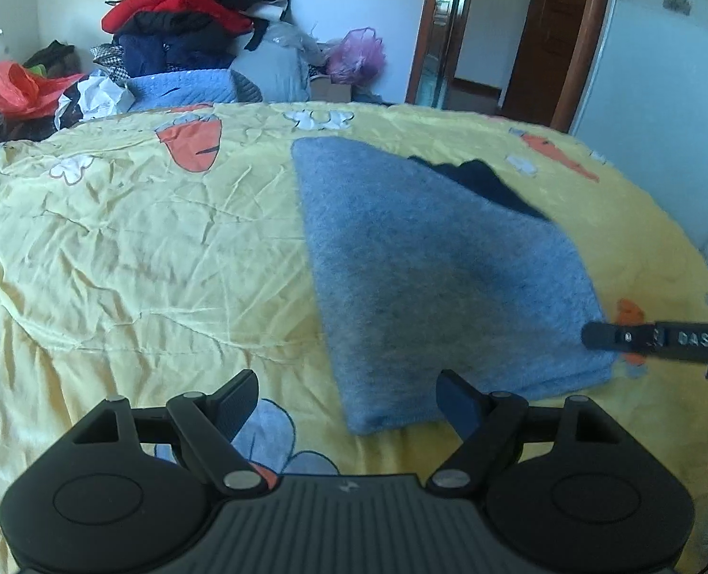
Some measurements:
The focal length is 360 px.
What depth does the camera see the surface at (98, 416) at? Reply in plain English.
Along the camera's viewing axis, the surface at (98, 416) is 0.073m out.

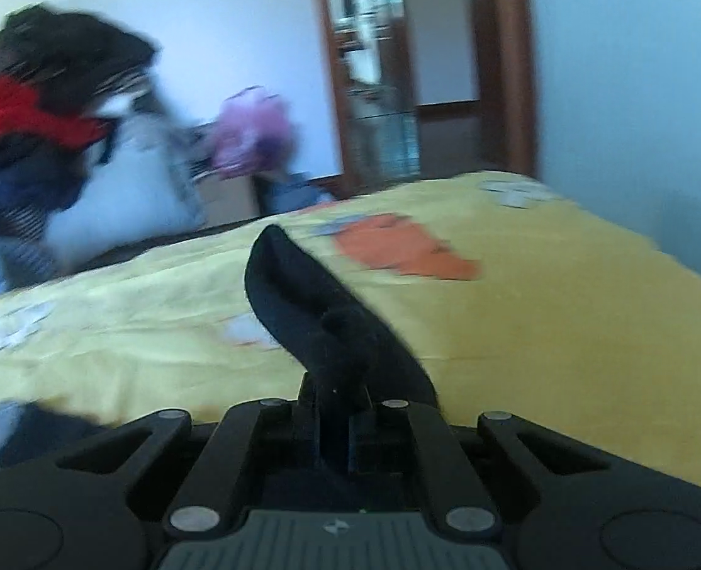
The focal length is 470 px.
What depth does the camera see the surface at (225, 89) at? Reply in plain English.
Along the camera's viewing axis, the surface at (225, 89) is 1.948m out.

